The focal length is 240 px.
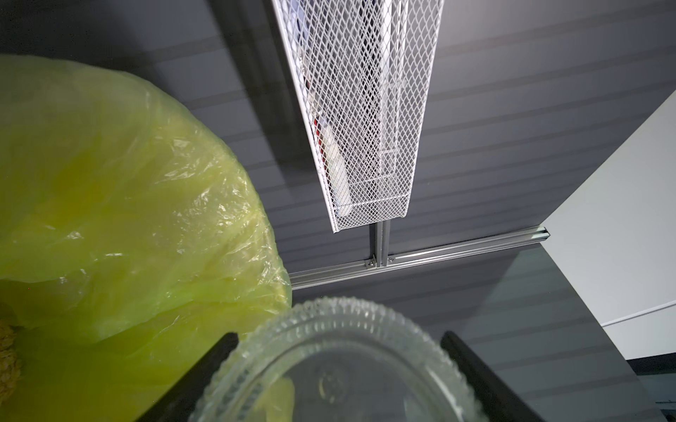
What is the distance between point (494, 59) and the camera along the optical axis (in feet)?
1.032

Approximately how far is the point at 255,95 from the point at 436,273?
2.100 ft

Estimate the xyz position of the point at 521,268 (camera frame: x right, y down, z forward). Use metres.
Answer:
(0.528, 0.155, 0.678)

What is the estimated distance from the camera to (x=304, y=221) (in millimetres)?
538

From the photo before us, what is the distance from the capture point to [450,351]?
85mm

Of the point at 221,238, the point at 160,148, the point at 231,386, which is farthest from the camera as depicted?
the point at 221,238

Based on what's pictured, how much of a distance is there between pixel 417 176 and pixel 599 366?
23.18 inches

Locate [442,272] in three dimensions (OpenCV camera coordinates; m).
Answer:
(0.309, 0.171, 0.700)

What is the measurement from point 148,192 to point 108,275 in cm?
8.6

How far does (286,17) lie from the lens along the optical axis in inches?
5.84

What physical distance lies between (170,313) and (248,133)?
0.238 metres

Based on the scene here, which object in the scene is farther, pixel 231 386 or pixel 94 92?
pixel 94 92

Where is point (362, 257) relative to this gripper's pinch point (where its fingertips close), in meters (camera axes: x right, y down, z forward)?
(0.074, 0.084, 0.619)

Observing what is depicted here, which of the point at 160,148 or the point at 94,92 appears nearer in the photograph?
the point at 94,92

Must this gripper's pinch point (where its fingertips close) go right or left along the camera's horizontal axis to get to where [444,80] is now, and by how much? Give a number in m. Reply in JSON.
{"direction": "right", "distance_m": 0.149}

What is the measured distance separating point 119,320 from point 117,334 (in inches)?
0.60

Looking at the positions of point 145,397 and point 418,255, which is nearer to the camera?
point 145,397

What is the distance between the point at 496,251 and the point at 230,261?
762mm

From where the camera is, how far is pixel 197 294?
0.229 meters

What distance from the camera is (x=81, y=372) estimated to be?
19.3 cm

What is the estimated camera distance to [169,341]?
0.214m

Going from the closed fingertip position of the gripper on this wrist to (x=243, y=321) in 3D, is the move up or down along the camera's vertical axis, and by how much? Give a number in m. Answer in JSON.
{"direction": "down", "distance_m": 0.051}

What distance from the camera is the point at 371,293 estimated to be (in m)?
0.691

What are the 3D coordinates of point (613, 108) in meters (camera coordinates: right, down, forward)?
(0.468, -0.163, 0.401)

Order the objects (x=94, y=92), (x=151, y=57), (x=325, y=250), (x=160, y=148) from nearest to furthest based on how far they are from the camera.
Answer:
(x=94, y=92) < (x=160, y=148) < (x=151, y=57) < (x=325, y=250)

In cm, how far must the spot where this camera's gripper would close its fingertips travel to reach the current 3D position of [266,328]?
3.7

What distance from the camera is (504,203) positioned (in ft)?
1.912
